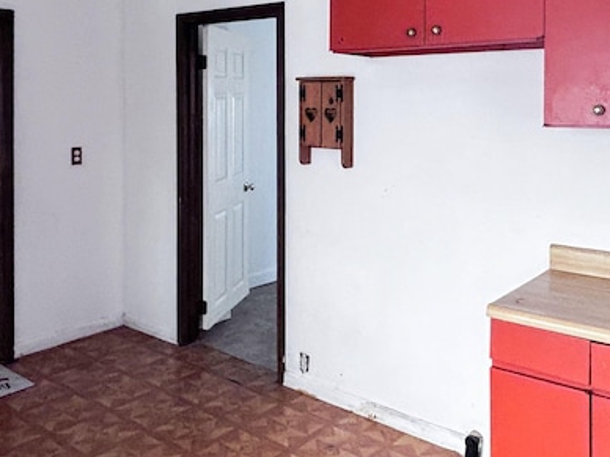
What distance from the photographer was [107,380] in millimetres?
4070

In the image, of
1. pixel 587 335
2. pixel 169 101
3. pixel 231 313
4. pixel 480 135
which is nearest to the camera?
pixel 587 335

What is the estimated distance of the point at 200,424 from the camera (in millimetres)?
3505

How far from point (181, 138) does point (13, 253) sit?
1.23 metres

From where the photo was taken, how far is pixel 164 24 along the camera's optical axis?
4501mm

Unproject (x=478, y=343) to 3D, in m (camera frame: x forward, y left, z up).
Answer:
(3.13, -0.78, -0.51)

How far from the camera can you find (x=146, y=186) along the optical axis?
187 inches

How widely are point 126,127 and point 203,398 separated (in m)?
2.02

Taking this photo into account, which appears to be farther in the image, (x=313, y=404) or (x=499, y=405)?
(x=313, y=404)

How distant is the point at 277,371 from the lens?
410cm

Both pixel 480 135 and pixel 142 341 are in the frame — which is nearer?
pixel 480 135

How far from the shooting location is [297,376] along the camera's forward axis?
3921 mm

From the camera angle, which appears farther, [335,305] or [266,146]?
[266,146]

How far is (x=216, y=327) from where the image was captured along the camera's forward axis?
5034 mm

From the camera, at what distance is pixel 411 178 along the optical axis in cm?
329

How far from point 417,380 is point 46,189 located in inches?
103

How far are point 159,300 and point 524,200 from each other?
8.90 feet

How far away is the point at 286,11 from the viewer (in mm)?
3763

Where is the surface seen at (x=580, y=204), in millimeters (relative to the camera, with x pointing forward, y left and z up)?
(2745, -1083, 92)

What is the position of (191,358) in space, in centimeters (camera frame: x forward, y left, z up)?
(442, 71, -82)

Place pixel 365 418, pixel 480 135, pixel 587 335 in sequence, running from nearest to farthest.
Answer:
1. pixel 587 335
2. pixel 480 135
3. pixel 365 418

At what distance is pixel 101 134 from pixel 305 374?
7.09 feet

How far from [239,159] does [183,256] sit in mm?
1015
